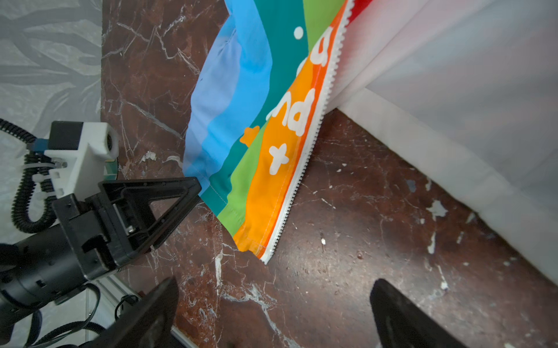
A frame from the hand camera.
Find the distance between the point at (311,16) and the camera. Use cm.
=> 14.0 centimeters.
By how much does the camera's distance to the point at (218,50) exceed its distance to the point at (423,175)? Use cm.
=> 8.2 centimeters.
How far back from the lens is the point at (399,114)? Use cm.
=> 13.5 centimeters.
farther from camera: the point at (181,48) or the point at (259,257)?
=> The point at (181,48).
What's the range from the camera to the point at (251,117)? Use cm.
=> 19.4 centimeters.
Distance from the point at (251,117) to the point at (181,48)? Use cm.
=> 17.4 centimeters.
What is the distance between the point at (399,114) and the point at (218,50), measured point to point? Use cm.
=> 18.8 centimeters.
